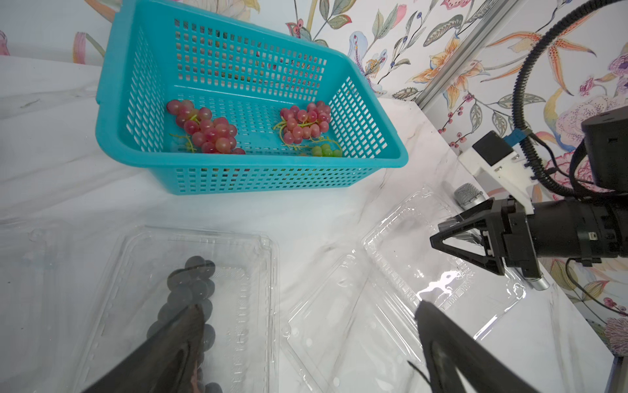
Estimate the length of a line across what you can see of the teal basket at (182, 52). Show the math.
True size ≈ 33.4 cm
Edge pixels: (101, 75), (402, 166)
Size in the image = √((402 − 101)² + (166 − 75)²) = 314 px
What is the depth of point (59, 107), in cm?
26.9
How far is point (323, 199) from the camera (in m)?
0.36
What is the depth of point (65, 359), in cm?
17.1
